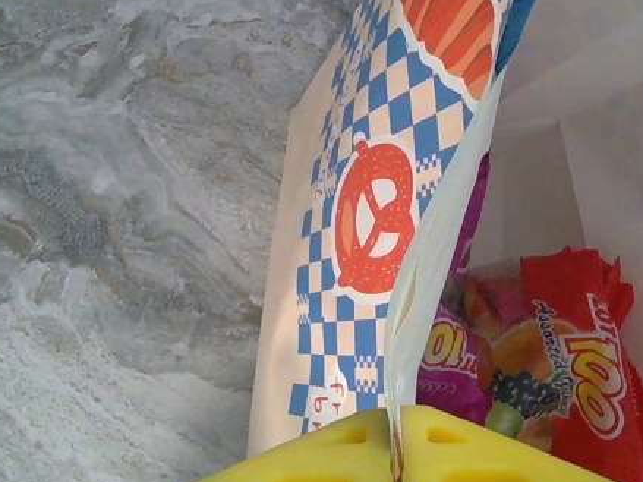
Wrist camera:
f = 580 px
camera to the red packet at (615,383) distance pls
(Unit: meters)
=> Approximately 0.243m.
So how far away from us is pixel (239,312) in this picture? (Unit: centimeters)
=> Estimated at 33.6cm.
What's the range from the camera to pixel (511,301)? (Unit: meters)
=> Pixel (511,301) sits about 0.277m away.
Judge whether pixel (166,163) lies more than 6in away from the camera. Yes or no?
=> Yes.
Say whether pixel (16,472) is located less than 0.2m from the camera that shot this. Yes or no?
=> No.
